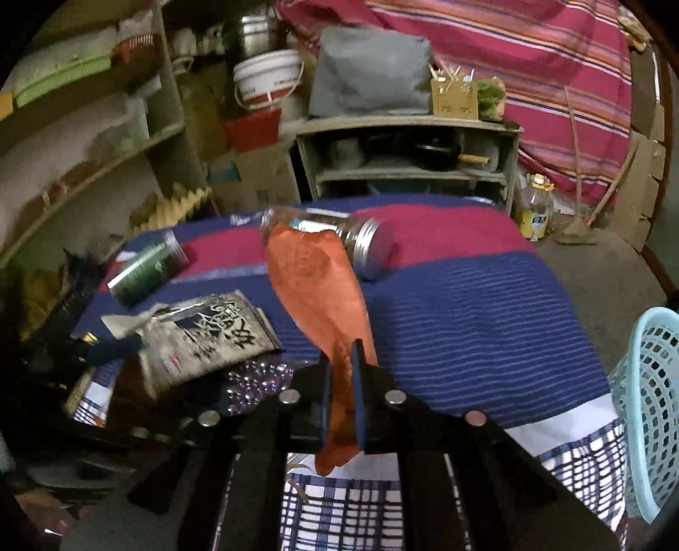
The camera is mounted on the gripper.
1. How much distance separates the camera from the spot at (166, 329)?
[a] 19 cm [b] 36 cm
a
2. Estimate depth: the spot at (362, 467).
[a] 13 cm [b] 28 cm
a
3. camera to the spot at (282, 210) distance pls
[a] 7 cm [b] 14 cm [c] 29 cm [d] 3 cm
c
